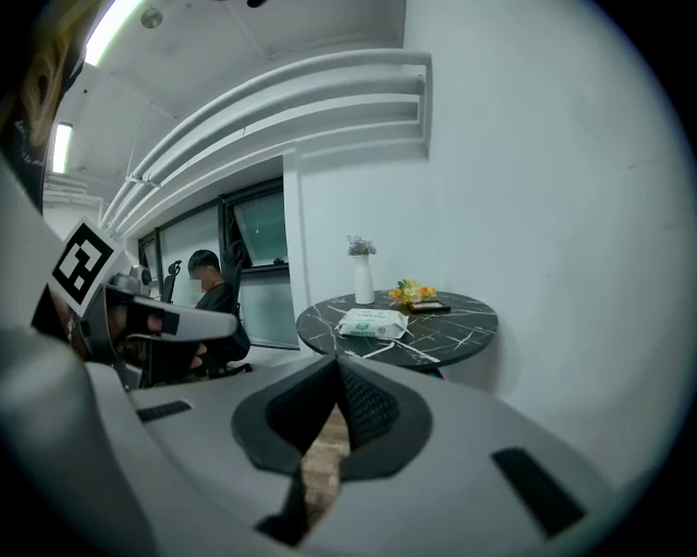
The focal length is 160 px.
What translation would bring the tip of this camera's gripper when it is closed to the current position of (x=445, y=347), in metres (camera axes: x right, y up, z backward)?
(0.253, -0.113, -0.225)

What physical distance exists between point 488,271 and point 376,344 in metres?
0.563

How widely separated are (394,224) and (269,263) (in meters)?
1.316

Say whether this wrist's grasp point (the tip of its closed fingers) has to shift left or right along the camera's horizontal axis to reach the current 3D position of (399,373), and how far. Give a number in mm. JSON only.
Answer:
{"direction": "right", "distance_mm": 37}

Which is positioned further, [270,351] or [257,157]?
[270,351]

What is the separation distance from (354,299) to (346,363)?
0.814 metres

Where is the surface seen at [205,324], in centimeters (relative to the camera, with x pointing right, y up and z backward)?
(-12.6, -4.4, -12.4)

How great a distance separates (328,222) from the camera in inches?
43.61

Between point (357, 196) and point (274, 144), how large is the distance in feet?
2.847

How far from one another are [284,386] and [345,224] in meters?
1.107

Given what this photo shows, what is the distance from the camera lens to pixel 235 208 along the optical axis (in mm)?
1572

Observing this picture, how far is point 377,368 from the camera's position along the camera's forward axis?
86mm

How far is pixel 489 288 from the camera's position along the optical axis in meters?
0.535

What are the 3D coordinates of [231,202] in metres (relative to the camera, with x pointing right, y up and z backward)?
(-1.177, 0.797, -1.479)

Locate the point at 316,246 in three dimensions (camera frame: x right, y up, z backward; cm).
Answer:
(-17.7, 21.7, -113.7)

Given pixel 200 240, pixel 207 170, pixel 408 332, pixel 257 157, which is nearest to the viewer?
pixel 408 332

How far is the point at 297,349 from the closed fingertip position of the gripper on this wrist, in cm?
169.8

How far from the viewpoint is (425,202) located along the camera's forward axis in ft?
3.245

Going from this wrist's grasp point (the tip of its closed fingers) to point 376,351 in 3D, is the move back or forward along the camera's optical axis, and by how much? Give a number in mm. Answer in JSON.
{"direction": "forward", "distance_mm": 258}

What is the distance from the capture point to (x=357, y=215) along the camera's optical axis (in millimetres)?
1074

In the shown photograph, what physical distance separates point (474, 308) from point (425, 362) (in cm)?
41.4

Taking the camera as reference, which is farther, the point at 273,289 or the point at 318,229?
the point at 273,289

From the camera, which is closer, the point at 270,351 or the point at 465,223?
the point at 465,223

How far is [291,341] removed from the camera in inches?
63.51

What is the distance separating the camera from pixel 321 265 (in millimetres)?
1145

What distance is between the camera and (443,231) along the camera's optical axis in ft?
3.034

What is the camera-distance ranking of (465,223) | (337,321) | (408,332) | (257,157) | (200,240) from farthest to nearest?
(200,240)
(257,157)
(465,223)
(337,321)
(408,332)
